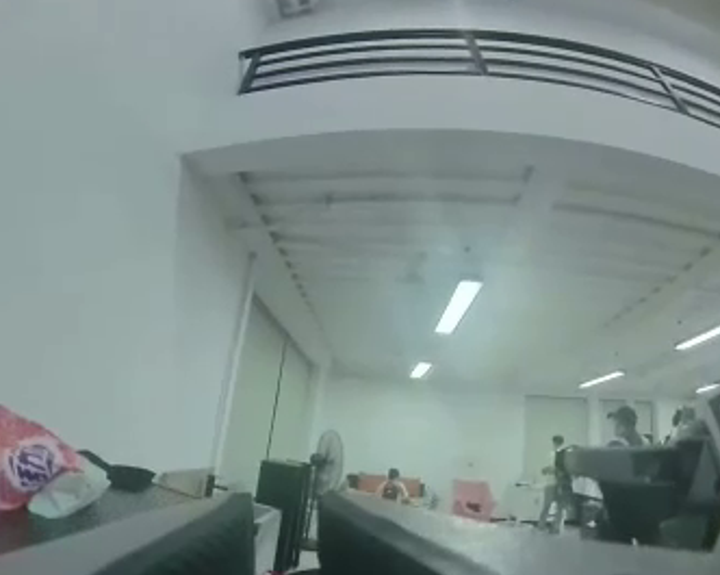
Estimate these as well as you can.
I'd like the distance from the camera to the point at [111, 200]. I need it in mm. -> about 1118 millimetres
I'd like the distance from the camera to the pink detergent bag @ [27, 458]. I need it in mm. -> about 297 millimetres
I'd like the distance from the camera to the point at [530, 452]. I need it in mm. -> about 5475 millimetres
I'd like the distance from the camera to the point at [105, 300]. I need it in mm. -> about 1083 millimetres
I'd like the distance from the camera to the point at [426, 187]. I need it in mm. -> about 2217 millimetres
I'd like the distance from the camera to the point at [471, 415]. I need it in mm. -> about 5655 millimetres
